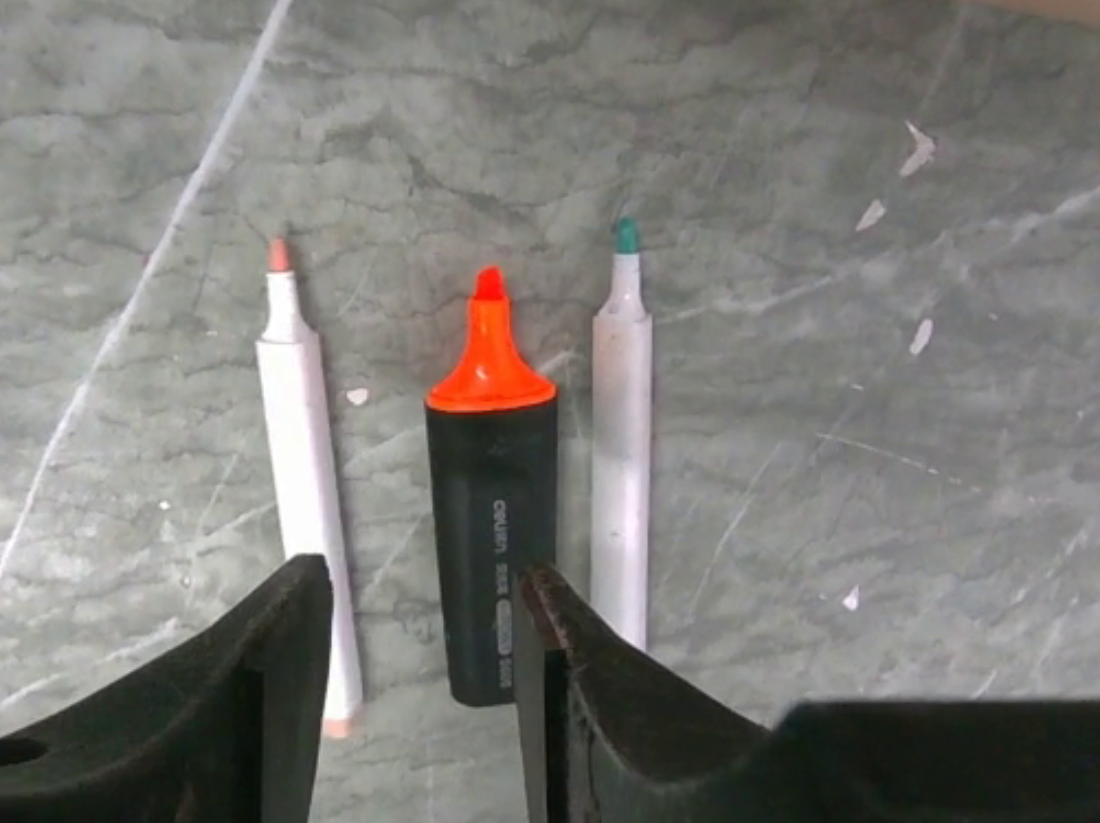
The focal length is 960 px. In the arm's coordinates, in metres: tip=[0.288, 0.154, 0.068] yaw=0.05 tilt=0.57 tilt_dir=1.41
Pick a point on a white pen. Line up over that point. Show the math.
White pen: at (288, 356)
Where the gripper would land: (396, 462)
Gap right in the picture ≈ -0.022 m
Gap up in the picture ≈ 0.026 m
Picture right, in the arm's axes = (cos(yaw), sin(yaw)) = (cos(0.05), sin(0.05)) = (0.999, 0.050)
Picture up, in the arm's axes = (-sin(yaw), cos(yaw)) = (-0.050, 0.999)
Move = gap right * picture right + gap up * picture up = -0.022 * (0.999, 0.050) + 0.026 * (-0.050, 0.999) = (-0.023, 0.025) m
Goal = tip + move = (0.288, 0.154) + (-0.023, 0.025) = (0.265, 0.179) m
Distance to move = sqrt((-0.023)^2 + 0.025^2) = 0.034 m
Already lined up (within 0.02 m)? 0.034 >= 0.02, so no
